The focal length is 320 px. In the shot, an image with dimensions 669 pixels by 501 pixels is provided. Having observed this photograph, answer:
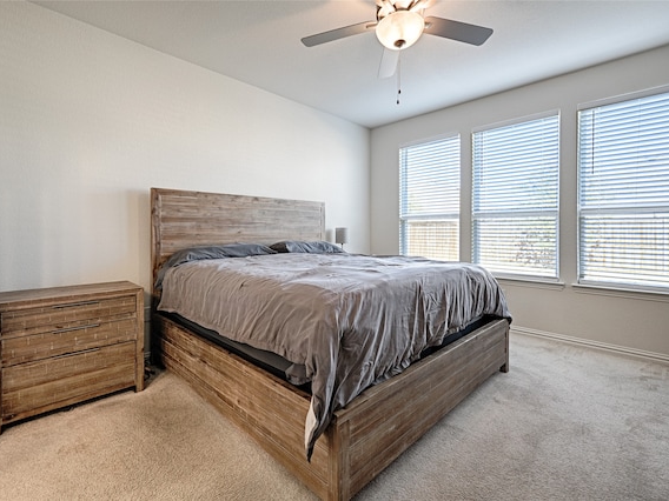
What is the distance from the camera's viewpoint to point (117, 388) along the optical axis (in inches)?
87.6

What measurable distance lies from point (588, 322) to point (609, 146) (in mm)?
1737

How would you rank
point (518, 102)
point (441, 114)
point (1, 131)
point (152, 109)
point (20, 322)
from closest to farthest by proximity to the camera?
point (20, 322) < point (1, 131) < point (152, 109) < point (518, 102) < point (441, 114)

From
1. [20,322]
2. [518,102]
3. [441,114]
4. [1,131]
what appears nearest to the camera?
[20,322]

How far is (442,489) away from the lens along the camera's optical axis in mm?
1398

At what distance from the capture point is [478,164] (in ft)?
12.9

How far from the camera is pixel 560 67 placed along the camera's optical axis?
3115 millimetres

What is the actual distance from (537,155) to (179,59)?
12.4ft

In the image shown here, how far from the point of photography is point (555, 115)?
3345mm

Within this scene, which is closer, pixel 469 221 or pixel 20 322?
pixel 20 322

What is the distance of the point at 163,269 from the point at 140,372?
2.72 feet

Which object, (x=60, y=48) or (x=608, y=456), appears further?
(x=60, y=48)

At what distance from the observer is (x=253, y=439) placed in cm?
169

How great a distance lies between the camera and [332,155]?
14.9ft

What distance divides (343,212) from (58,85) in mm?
3253

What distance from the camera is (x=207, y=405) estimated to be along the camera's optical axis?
210cm

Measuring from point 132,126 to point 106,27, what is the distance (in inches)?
29.2

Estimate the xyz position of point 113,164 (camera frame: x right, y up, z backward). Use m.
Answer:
(-1.82, 0.72, -2.70)

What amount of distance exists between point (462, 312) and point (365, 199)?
3.32 metres

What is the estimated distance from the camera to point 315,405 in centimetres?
120

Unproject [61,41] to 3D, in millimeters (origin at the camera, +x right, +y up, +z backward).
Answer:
(-2035, 1562, -2445)

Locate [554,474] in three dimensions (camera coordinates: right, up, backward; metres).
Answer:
(1.03, -1.05, -1.48)

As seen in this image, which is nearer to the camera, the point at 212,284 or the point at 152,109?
the point at 212,284
